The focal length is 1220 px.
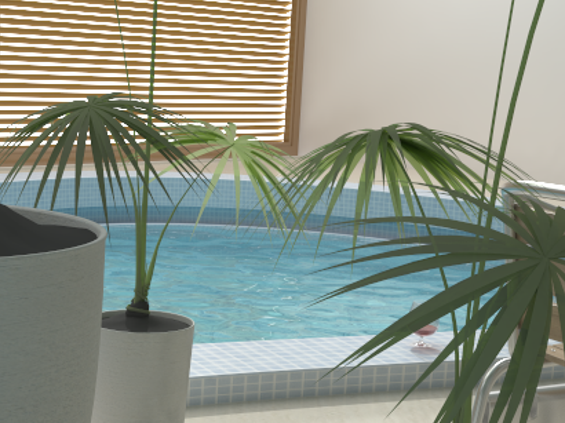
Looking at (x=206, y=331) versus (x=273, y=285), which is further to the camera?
(x=273, y=285)

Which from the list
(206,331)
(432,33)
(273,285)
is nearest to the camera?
(206,331)

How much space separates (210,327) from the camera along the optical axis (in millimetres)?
5388

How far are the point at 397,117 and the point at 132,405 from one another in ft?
28.8

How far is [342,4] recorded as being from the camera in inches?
456

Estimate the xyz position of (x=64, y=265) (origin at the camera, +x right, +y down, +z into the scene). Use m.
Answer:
(-0.31, 0.08, 1.74)

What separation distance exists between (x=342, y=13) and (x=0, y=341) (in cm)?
1017

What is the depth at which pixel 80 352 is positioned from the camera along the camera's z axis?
71.3 inches

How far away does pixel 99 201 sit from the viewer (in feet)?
27.1

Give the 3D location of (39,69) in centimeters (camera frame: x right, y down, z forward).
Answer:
(-194, -113, 981)

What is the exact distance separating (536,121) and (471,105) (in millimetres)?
640

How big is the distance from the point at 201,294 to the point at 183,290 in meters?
0.13

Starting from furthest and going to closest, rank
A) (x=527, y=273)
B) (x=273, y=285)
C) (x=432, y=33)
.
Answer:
(x=432, y=33) > (x=273, y=285) > (x=527, y=273)

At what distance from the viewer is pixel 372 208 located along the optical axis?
839 cm

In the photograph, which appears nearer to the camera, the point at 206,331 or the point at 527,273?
the point at 527,273

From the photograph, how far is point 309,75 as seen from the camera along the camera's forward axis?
1188 cm

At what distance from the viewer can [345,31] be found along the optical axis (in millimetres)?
11575

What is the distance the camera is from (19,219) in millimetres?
1959

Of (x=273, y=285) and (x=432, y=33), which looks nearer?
(x=273, y=285)

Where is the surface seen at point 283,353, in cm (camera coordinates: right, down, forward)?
(0, 42, 357)

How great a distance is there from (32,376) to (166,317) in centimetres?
117

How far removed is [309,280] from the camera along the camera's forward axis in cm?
669

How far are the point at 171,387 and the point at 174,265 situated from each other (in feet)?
13.9
